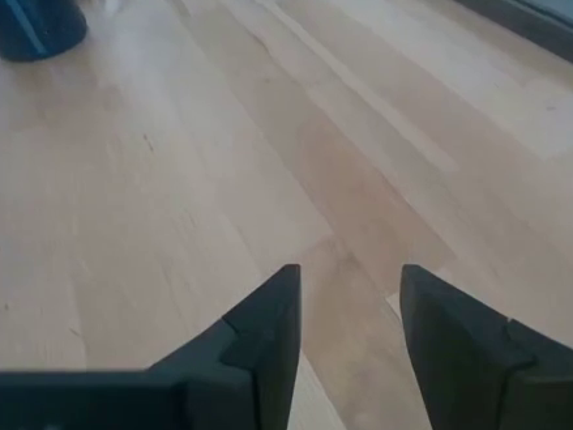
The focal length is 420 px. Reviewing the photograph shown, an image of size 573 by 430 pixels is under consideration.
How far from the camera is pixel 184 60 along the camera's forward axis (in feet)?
1.272

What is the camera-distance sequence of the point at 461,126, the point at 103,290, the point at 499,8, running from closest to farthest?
the point at 103,290
the point at 461,126
the point at 499,8

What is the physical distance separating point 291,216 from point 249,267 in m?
0.041

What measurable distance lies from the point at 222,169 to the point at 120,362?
0.440 feet

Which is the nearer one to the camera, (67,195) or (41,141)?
(67,195)

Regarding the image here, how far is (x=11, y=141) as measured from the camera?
0.337 m

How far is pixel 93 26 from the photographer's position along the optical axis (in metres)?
0.454

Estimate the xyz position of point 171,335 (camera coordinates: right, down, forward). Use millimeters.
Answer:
(-56, 59, 214)

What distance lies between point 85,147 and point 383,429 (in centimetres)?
27.6

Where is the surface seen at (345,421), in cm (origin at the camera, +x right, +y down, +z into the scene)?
(2.5, 8.8, 17.8)

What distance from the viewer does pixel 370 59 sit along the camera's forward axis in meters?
0.357

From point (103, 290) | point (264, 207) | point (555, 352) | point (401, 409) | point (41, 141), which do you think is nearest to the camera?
point (555, 352)

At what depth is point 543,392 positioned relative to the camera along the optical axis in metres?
0.049

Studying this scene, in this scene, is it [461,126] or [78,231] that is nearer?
[78,231]

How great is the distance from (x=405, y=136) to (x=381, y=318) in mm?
138

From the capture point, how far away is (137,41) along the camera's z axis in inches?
16.68

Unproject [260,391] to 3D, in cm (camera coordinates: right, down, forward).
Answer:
(-0.4, 2.5, 6.1)

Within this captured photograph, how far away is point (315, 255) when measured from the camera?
23.5 cm

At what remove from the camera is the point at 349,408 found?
18.0cm

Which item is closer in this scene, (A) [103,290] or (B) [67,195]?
(A) [103,290]

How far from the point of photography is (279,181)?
27.4cm

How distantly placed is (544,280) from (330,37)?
0.926ft

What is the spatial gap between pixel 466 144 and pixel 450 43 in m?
0.133
